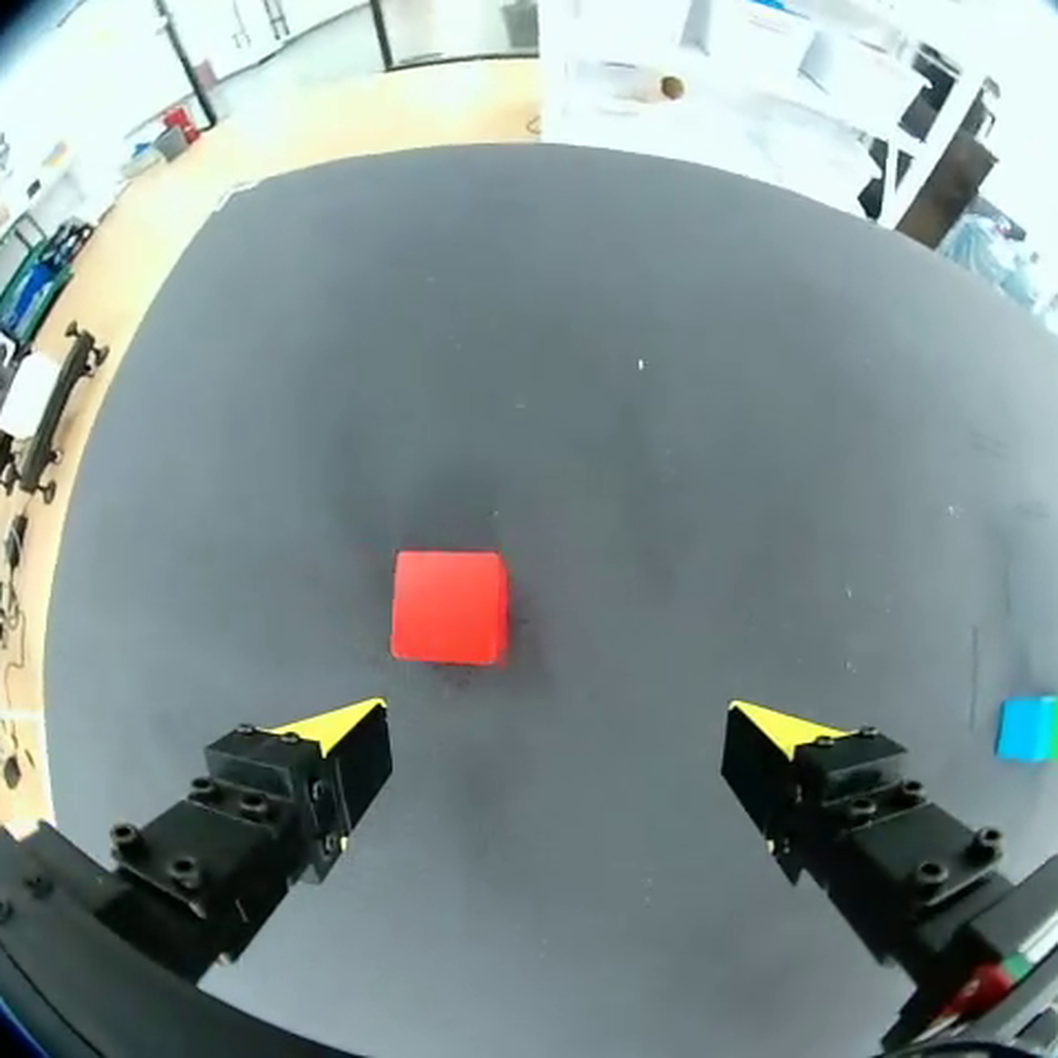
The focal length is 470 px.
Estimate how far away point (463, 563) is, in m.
0.125
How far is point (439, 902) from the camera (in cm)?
12.1
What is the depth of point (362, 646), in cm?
14.3
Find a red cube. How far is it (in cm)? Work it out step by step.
Position in the image: (452, 594)
Edges: (393, 608), (508, 608)
Span in pixels = 508 - 393 = 115 px
Real span ≈ 3.2 cm
Distance from the camera = focal length · real span / span in pixels = 470 · 3.2 / 115 = 13.1 cm
